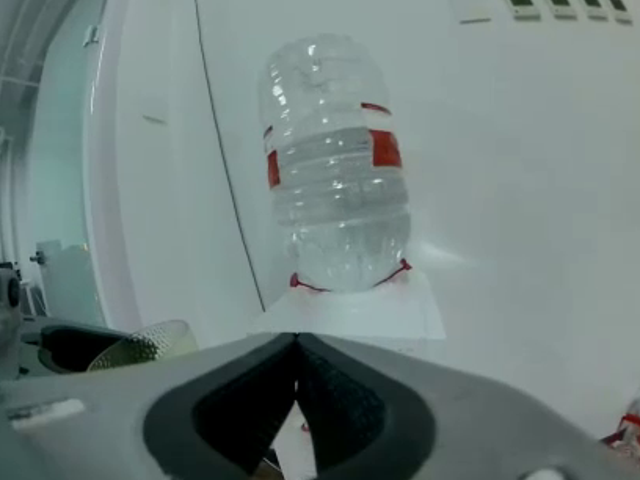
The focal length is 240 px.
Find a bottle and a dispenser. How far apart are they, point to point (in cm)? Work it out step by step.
Bottle: at (334, 165), depth ≈ 33.9 cm
Dispenser: at (344, 316), depth ≈ 34.3 cm
Offset across the image ≈ 22.9 cm
Depth offset = 34.3 − 33.9 = 0.4 cm
Total distance = √(offset across the image² + depth offset²) = √(22.9² + 0.4²) = 22.9 cm
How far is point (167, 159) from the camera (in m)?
0.785
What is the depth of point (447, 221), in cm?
49.1
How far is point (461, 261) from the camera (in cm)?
47.9
